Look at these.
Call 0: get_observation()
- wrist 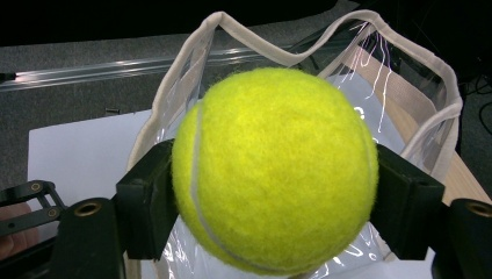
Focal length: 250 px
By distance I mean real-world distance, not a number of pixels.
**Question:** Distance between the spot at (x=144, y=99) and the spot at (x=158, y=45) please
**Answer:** 31.3 centimeters.

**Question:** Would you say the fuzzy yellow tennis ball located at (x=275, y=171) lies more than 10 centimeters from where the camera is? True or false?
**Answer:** False.

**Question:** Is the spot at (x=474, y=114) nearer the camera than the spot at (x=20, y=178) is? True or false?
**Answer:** False.

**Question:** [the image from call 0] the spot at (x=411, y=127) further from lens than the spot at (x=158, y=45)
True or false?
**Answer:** False.

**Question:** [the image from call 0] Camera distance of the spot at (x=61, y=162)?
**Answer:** 30.6 centimeters.

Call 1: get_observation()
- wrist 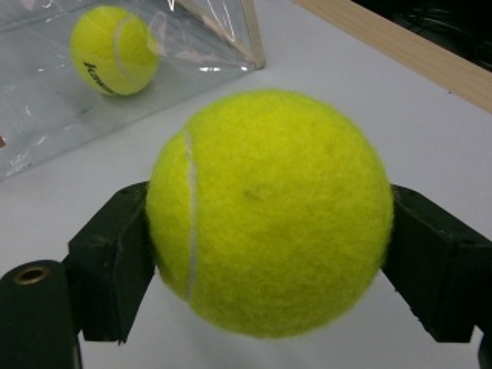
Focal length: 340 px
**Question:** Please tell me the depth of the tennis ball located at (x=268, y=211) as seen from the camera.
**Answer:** 6.9 centimeters.

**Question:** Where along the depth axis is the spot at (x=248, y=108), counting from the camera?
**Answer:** 7.9 centimeters.

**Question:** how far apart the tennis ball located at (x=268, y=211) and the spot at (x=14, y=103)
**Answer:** 29.5 centimeters.

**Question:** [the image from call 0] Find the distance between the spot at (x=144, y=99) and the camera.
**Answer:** 117.7 centimeters.

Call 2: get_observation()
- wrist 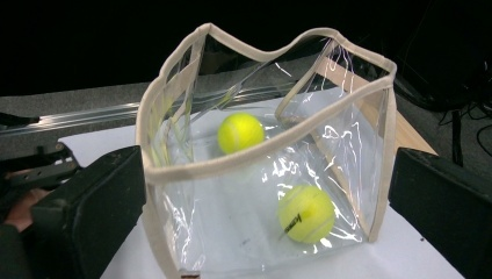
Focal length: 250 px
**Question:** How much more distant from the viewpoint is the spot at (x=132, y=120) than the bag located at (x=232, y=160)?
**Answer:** 117.1 centimeters.

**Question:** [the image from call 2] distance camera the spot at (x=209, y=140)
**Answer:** 40.1 centimeters.

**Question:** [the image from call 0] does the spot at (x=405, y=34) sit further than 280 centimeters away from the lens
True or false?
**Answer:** False.

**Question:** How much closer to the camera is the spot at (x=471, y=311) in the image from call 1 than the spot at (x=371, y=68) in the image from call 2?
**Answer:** 26.8 centimeters.

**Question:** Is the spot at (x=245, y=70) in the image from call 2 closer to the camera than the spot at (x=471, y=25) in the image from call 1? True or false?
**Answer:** True.

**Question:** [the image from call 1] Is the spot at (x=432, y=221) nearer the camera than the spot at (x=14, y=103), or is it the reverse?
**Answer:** The spot at (x=432, y=221).

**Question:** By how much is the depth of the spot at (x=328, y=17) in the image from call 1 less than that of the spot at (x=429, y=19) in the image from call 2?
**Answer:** 82.3 centimeters.

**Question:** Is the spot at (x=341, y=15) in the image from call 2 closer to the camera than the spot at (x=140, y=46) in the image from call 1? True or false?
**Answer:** False.

